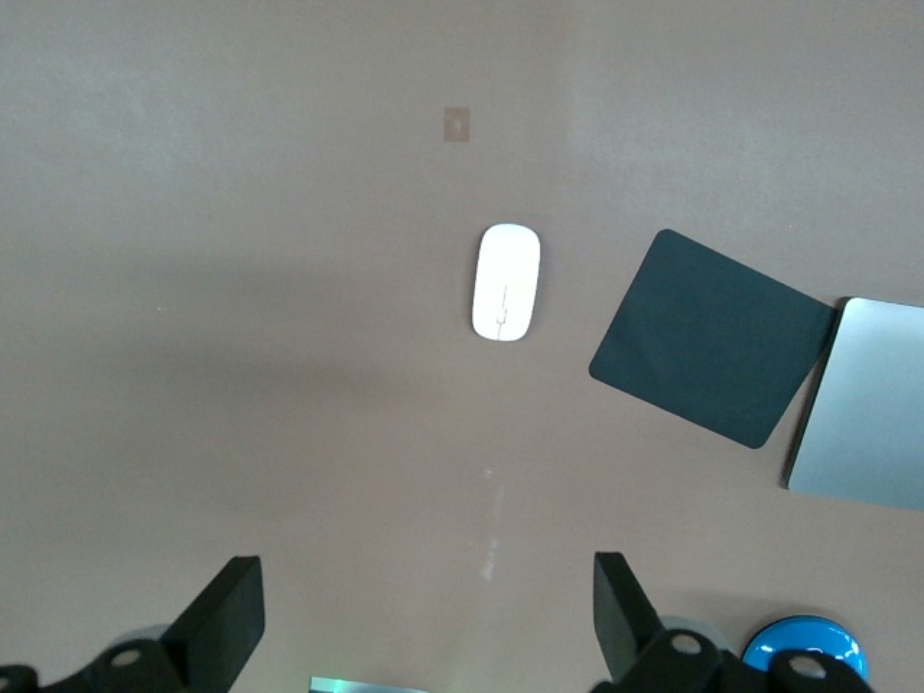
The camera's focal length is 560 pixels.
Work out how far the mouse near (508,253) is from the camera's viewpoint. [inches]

Approx. 20.9 inches

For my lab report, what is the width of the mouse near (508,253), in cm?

Approx. 5.8 centimeters

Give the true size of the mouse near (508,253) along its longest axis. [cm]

Approx. 11.1 centimeters

